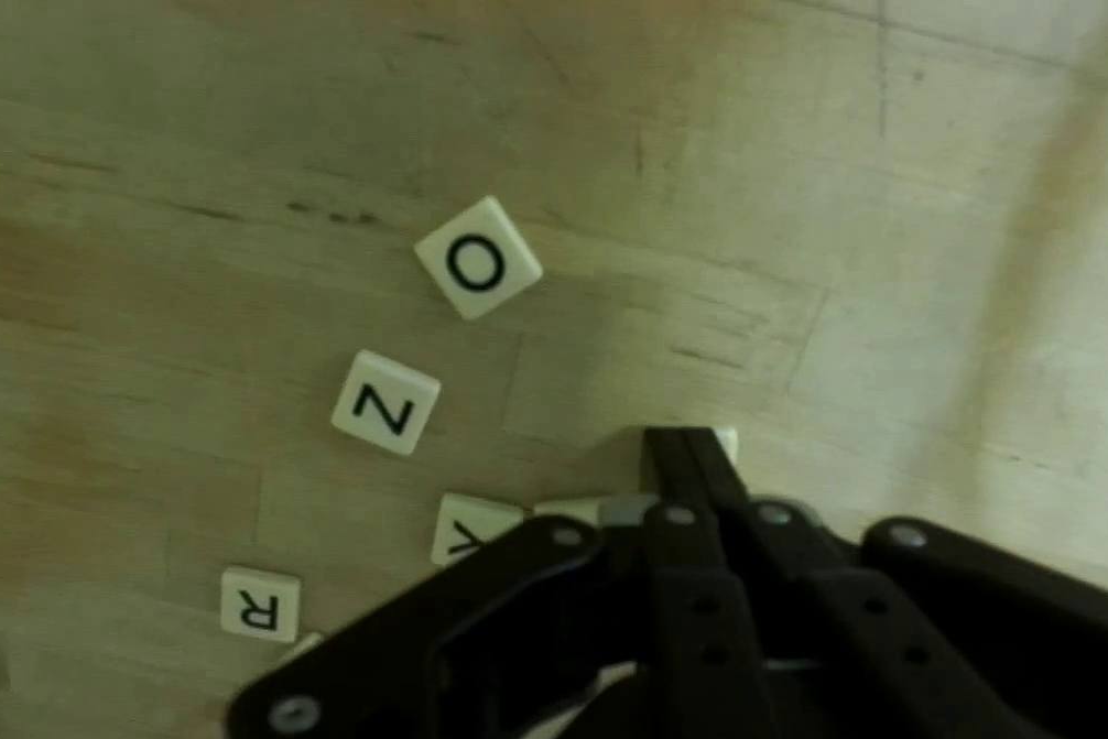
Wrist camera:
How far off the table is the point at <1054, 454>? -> 0.0 centimetres.
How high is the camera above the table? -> 15.5 centimetres.
